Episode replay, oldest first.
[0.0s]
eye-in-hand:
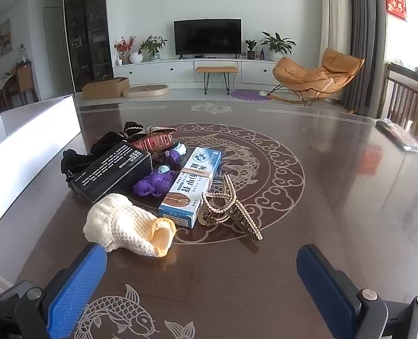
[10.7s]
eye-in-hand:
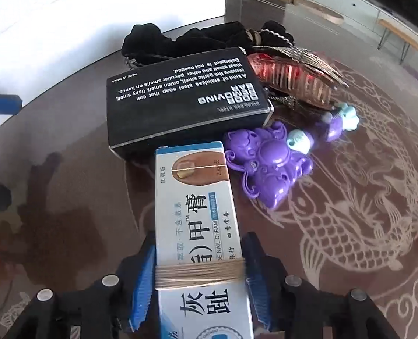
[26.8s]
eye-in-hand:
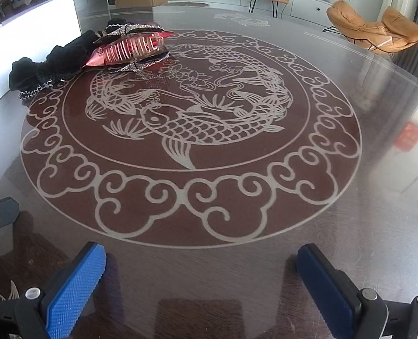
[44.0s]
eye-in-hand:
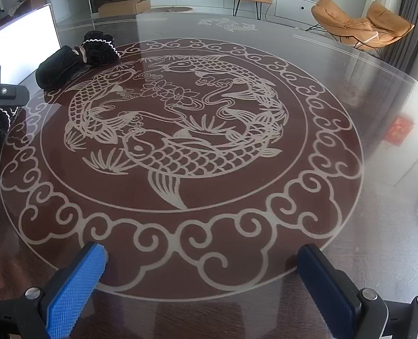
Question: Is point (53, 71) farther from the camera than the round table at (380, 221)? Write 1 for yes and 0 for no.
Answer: 1

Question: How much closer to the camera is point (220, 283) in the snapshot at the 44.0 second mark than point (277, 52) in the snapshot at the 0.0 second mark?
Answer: 2.44 m

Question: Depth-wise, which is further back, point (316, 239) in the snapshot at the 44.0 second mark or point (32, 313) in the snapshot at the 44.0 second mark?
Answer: Point (316, 239) in the snapshot at the 44.0 second mark

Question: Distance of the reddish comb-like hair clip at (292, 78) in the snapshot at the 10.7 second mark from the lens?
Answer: 0.17 m

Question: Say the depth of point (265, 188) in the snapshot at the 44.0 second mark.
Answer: 0.14 m

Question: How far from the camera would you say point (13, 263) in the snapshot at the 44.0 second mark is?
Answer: 0.10 m

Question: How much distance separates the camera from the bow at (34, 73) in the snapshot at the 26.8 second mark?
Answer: 0.19 m

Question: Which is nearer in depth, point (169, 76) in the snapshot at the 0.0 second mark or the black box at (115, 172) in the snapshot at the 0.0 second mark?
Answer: The black box at (115, 172) in the snapshot at the 0.0 second mark

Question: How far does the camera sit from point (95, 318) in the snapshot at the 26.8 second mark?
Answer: 0.09 m

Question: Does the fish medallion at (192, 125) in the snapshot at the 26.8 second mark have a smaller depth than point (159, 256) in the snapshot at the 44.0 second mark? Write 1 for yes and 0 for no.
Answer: 0

